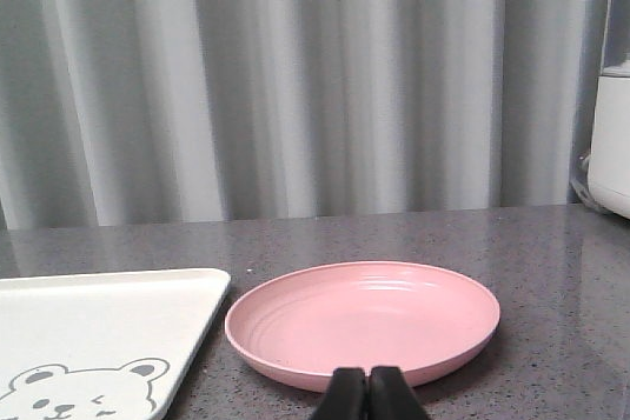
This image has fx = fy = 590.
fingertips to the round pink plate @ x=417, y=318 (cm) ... 33
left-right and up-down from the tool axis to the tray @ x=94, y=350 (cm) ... left: 20, down: 14
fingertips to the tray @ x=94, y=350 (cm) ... 37
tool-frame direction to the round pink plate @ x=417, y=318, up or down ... down
